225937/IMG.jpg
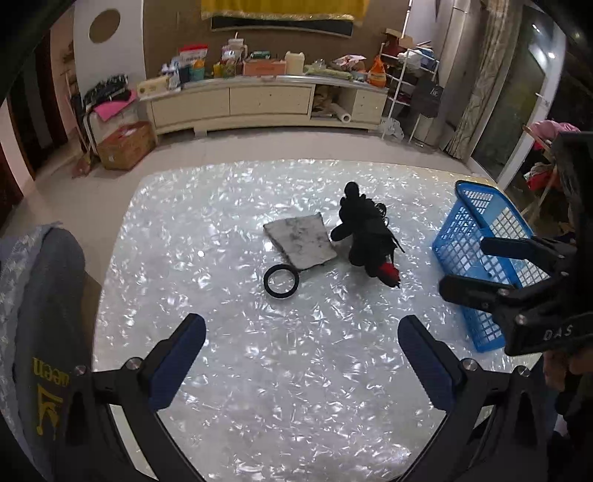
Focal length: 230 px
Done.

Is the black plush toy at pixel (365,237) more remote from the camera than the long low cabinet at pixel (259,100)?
no
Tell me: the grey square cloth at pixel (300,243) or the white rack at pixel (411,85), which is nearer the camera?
grey square cloth
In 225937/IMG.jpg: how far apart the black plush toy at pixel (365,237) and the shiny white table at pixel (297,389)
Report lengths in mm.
208
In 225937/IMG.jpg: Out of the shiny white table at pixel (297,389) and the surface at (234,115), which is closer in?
shiny white table at pixel (297,389)
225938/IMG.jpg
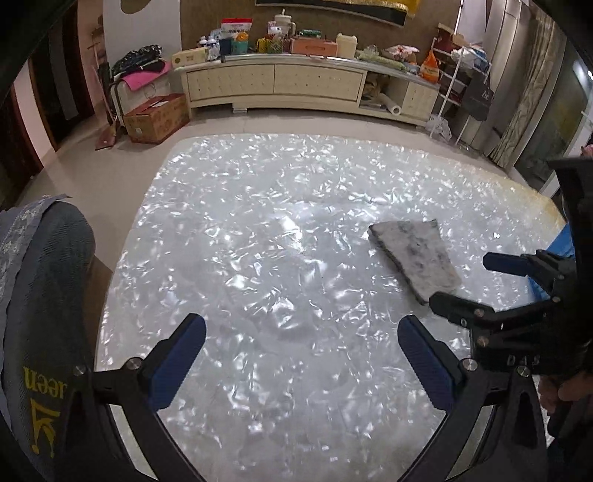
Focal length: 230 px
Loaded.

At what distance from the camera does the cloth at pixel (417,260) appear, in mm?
206
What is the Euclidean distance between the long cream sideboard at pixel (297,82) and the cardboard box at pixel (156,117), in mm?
845
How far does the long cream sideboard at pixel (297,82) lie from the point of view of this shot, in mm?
1101
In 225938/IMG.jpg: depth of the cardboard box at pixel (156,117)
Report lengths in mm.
913
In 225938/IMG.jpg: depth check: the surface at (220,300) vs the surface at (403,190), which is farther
surface at (403,190)
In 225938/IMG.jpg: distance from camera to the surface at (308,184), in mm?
265
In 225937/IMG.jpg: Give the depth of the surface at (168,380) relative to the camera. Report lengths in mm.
65
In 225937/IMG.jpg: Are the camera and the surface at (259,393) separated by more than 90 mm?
yes
